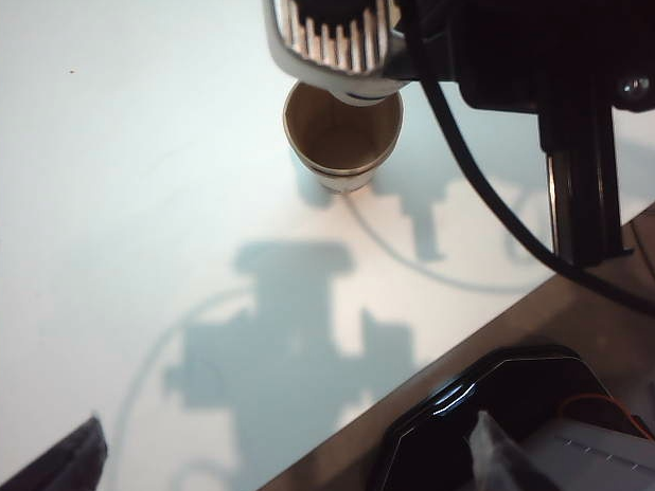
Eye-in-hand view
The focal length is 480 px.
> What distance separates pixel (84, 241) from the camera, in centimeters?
40.3 centimeters
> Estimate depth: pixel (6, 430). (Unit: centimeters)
38.5 centimeters
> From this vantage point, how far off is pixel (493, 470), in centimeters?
8.1 centimeters
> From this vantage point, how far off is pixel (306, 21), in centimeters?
9.4 centimeters
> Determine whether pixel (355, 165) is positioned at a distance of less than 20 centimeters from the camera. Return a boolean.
false
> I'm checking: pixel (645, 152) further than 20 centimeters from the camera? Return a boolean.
true
